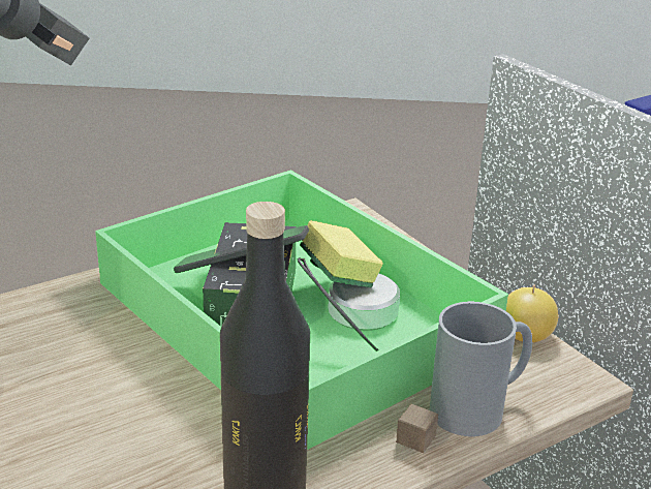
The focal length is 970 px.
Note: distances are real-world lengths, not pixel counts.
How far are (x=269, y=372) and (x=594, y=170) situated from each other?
2.501 ft

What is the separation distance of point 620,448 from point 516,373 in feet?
1.78

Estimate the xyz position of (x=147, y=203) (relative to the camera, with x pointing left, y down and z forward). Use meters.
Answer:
(0.504, -0.117, 2.744)

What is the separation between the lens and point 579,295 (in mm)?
1469

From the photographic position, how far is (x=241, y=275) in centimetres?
111.2

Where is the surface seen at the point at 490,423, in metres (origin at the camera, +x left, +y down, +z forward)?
(-0.167, 0.182, 0.985)

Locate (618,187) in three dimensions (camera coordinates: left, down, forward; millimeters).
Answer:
(-408, -79, 1351)

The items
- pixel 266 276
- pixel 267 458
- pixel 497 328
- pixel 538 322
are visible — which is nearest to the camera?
pixel 266 276

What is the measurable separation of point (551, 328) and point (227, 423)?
44.6 cm

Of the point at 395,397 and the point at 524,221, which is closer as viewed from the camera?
the point at 395,397

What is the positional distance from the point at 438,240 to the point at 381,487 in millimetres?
1725

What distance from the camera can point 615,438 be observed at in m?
1.48

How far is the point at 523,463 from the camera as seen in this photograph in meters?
1.69

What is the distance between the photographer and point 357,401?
3.223 ft

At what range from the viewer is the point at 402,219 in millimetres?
2706

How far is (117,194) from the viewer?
2.78 meters

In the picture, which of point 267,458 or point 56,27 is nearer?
point 267,458

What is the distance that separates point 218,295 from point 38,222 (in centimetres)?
167.2

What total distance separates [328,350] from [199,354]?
14.8 centimetres

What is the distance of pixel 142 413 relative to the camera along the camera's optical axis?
1.00m

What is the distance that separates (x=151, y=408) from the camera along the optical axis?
1009mm

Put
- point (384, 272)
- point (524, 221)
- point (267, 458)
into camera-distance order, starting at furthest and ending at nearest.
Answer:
point (524, 221)
point (384, 272)
point (267, 458)

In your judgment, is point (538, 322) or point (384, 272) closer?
point (538, 322)
